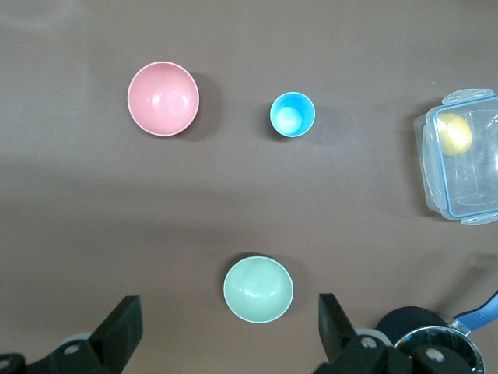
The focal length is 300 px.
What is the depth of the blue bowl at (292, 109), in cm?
55.9
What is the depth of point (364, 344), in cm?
10.3
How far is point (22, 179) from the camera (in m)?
0.634
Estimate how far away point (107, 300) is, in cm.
65.1
